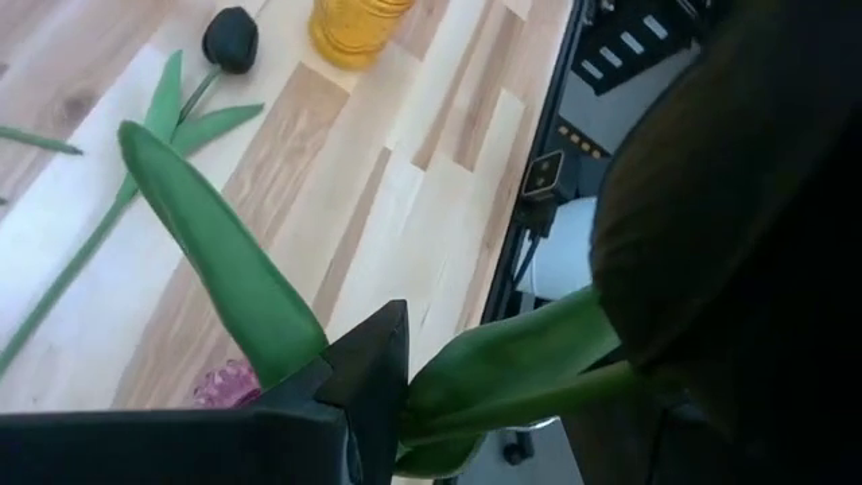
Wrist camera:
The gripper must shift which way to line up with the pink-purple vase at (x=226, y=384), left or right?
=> Left.
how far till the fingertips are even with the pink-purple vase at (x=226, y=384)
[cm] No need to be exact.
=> 14 cm.
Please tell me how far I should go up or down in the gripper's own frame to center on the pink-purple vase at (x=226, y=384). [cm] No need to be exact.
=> 13 cm down.
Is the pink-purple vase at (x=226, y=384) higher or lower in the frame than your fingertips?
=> Lower.
